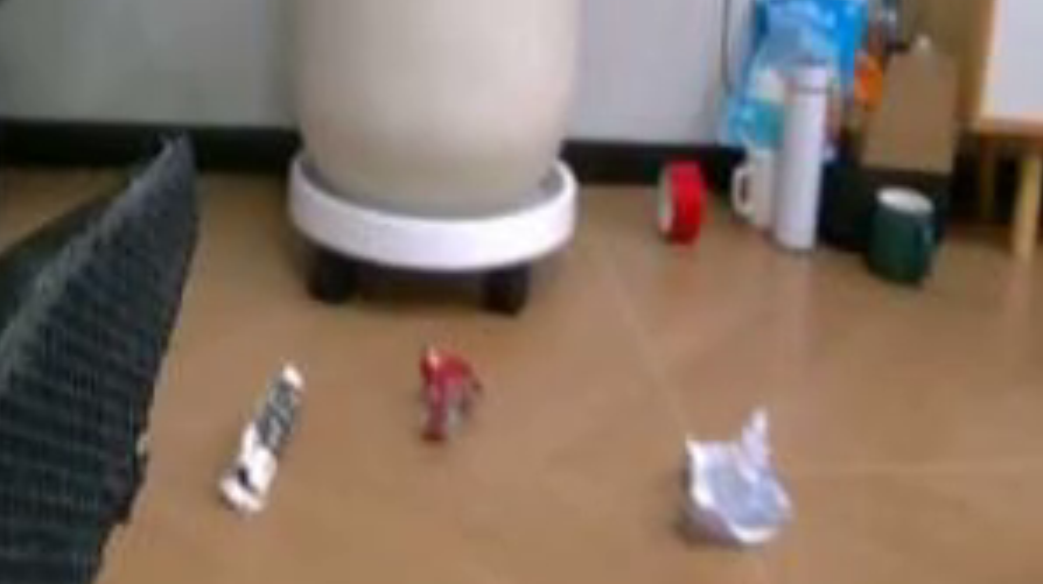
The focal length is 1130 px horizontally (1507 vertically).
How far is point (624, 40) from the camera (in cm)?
195.7
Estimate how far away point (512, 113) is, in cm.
141.8
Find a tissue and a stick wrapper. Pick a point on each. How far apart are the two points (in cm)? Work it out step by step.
Tissue: at (736, 487), depth ~ 105.6 cm
Stick wrapper: at (264, 435), depth ~ 111.7 cm
Gap in the image plane ~ 46.1 cm
Depth gap = 111.7 - 105.6 = 6.1 cm
Total distance = sqrt(gap in the image plane**2 + depth gap**2) = sqrt(46.1**2 + 6.1**2) = 46.5 cm
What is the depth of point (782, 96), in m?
1.803
